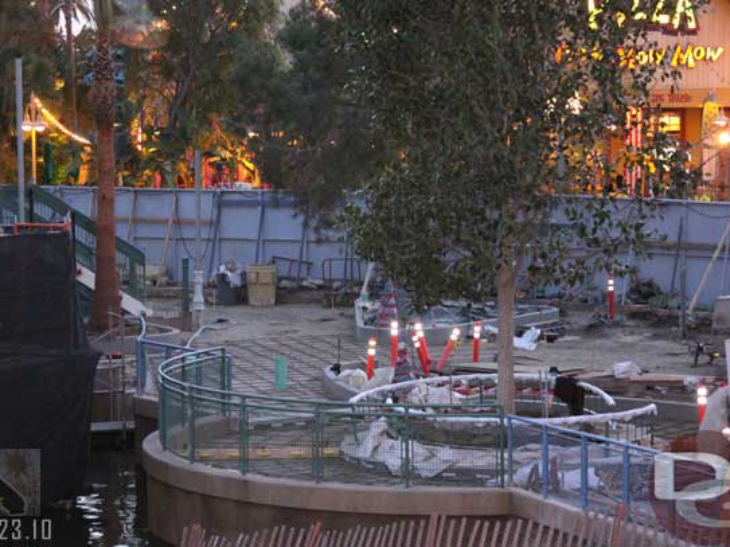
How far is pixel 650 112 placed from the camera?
1612cm

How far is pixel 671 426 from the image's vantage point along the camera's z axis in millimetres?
18385

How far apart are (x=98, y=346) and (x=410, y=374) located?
27.4 feet

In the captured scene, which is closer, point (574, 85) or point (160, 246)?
point (574, 85)

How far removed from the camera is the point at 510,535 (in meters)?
13.5

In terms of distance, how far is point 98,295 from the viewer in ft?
93.3

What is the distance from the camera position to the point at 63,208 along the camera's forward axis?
33.5 metres

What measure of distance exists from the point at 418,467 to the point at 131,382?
9.17 meters

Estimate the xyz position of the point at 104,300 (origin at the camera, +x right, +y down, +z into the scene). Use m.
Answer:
(-5.26, 0.54, 28.34)

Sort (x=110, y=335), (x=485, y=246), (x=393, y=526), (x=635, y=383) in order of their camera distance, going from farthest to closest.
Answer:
(x=110, y=335) > (x=635, y=383) > (x=485, y=246) > (x=393, y=526)

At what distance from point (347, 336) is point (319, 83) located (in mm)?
6514

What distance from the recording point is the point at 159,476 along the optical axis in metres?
16.5

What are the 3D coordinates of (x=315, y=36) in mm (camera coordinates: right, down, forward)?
(-1147, -5456, 32408)

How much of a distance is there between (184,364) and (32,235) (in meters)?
2.52

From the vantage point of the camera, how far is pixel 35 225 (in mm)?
20820

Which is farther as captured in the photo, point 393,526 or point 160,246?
point 160,246

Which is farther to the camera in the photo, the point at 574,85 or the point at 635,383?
the point at 635,383

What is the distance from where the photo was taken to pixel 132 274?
31.9m

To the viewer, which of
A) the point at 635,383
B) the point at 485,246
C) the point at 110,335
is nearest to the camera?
the point at 485,246

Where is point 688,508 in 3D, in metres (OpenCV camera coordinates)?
(2.80, 2.03, 12.13)

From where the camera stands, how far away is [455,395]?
17920 mm

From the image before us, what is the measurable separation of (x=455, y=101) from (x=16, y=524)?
24.6ft

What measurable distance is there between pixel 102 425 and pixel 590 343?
34.9 feet
